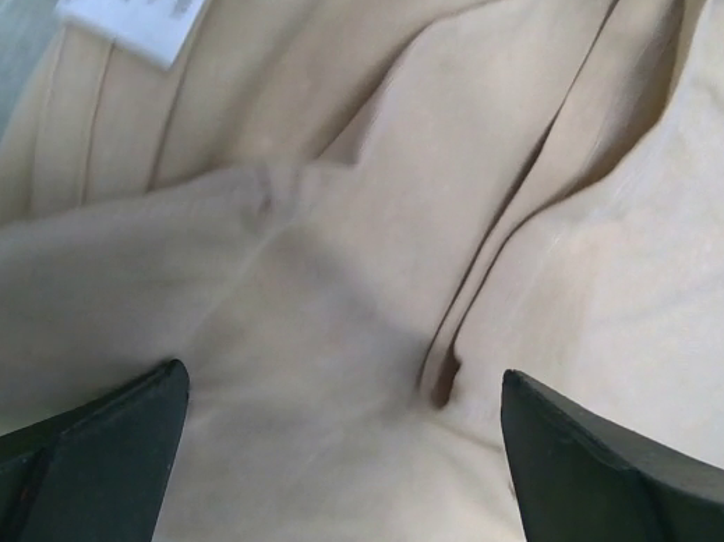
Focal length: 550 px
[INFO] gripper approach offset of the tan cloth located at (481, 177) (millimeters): 65
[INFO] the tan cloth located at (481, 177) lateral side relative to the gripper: right
